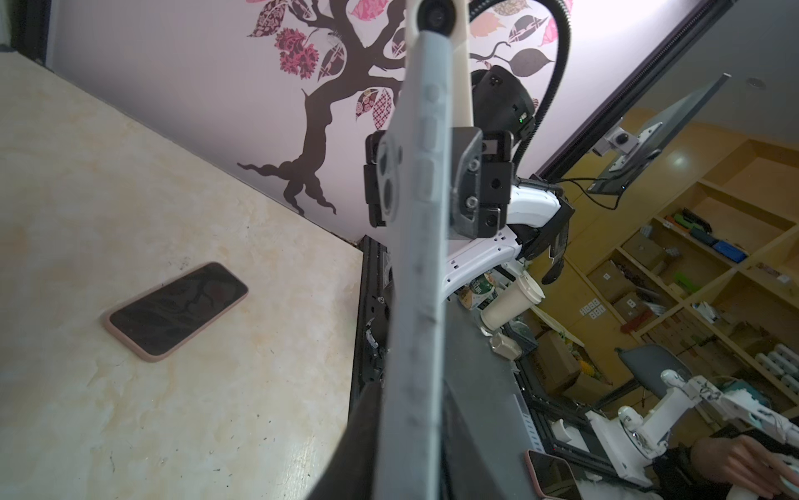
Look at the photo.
[INFO] lateral correction for the pink-cased phone near (151, 358): left
[INFO] forward distance from the jaw tips along the gripper's pointing direction to the pink-cased phone near (151, 358) (inches): 6
